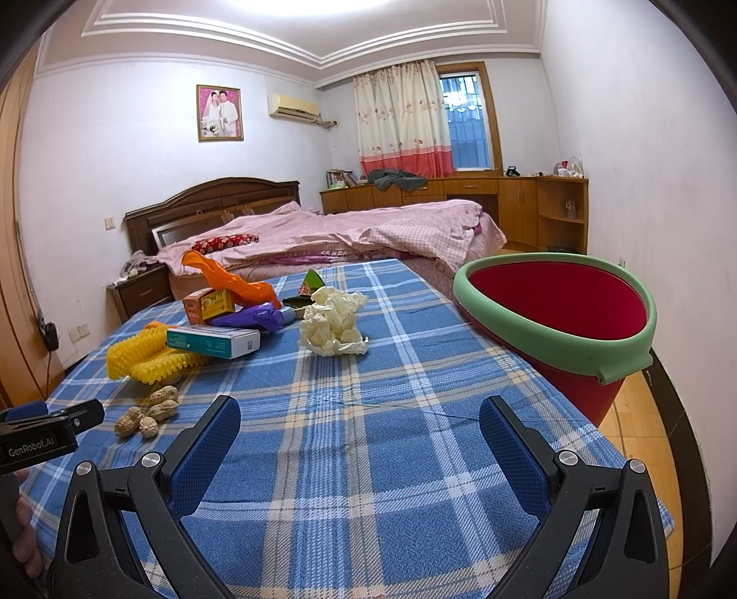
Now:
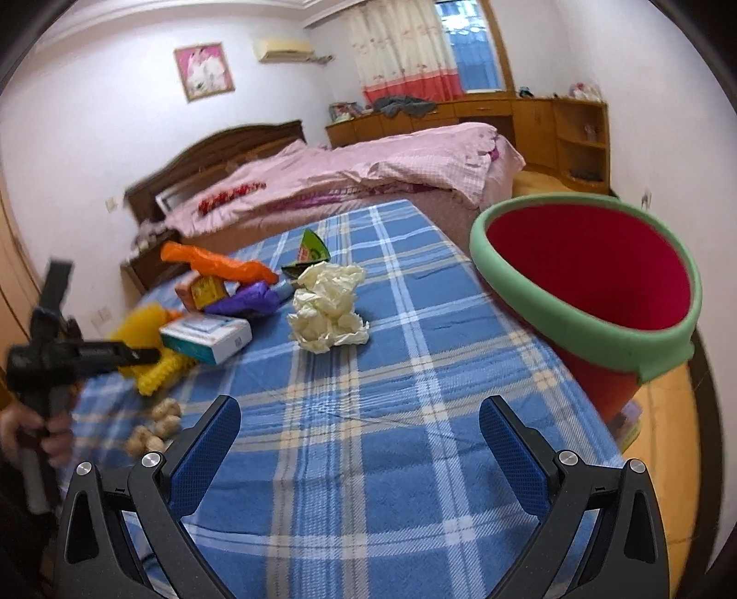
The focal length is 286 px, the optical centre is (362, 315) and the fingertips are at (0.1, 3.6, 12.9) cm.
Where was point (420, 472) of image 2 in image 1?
[419, 441]
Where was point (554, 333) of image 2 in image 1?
[524, 344]
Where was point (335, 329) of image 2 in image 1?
[338, 341]
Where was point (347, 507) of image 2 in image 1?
[352, 472]
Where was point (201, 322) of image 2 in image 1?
[210, 328]
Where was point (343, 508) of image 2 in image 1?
[349, 473]
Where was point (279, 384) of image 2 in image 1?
[283, 381]
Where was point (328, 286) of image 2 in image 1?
[336, 304]
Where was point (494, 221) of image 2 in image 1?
[476, 271]
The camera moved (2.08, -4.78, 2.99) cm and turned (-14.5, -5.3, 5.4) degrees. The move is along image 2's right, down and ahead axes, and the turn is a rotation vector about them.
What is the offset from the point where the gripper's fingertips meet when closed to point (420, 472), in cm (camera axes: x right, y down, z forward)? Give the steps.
In image 1: (419, 441)
Lens distortion: too large to triangulate
Depth by eye ≈ 11.9 cm
Right of the camera ≈ 2.8 cm
Down from the camera ≈ 7.5 cm
Offset = (right, down, depth) − fingertips = (2.8, 7.5, 11.9) − (0.1, 3.6, 12.9) = (2.7, 3.9, -1.0) cm
Would closing now pinch that exact spot? no
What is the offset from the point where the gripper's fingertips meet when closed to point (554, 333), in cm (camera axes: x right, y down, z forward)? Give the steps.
In image 1: (524, 344)
Lens distortion: large, but it mostly cancels out here
Corrected for the turn = (524, 344) rotated by (14.5, 5.3, -5.4) degrees = (562, 253)
Disparity in y = 253 − 333 = -80 px
Pixels from centre = 253 − 315 = -62 px
Depth = (focal length × move down − pixels from centre × move ahead) ÷ disparity = (286 × (-4.78) − (-62) × 2.99) ÷ (-80) = (-1367.08 − (-185.38)) ÷ (-80) = -1181.7 ÷ (-80) = 14.8 cm
Right of the camera ≈ 12.0 cm
Down from the camera ≈ 1.1 cm
Offset = (right, down, depth) − fingertips = (12.0, 1.1, 14.8) − (0.1, 3.6, 12.9) = (11.9, -2.5, 1.9) cm
Would closing now pinch that exact spot? no
